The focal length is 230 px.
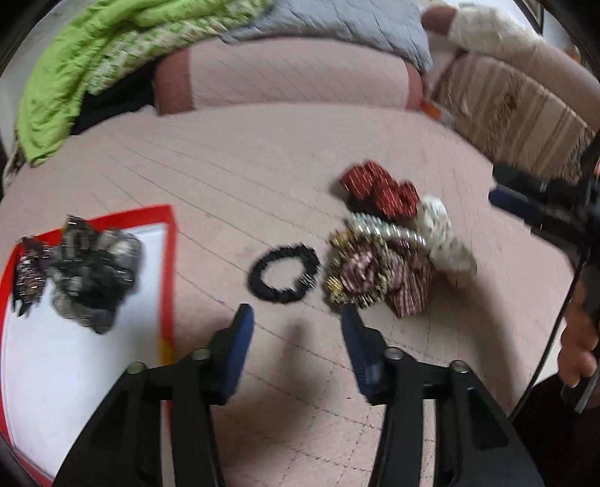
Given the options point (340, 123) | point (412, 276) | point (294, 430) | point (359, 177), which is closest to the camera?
point (294, 430)

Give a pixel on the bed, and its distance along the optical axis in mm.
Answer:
(263,169), 274 mm

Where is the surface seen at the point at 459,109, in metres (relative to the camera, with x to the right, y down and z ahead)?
(0.514, -0.451, 0.492)

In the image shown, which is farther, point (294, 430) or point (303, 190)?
point (303, 190)

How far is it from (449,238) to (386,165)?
180 mm

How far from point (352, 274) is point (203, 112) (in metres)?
0.464

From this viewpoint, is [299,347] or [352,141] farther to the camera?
[352,141]

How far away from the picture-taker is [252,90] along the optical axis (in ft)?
1.454

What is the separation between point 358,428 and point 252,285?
0.132 meters

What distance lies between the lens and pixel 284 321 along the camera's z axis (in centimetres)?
16.2

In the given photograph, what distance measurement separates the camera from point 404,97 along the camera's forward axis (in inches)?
21.53

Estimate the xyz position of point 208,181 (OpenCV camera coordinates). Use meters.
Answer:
(-0.105, -0.082, 0.250)

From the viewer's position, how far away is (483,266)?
0.217 metres

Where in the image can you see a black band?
[283, 274]

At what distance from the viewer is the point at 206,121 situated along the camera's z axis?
364 mm

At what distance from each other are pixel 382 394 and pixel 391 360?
0.013 metres

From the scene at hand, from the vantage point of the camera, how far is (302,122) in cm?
38.4

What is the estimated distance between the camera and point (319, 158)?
30.6cm

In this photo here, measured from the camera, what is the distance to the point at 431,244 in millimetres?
187

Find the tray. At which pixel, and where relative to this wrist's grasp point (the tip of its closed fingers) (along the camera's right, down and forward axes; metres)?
(169, 240), offset (-0.105, -0.044, 0.038)
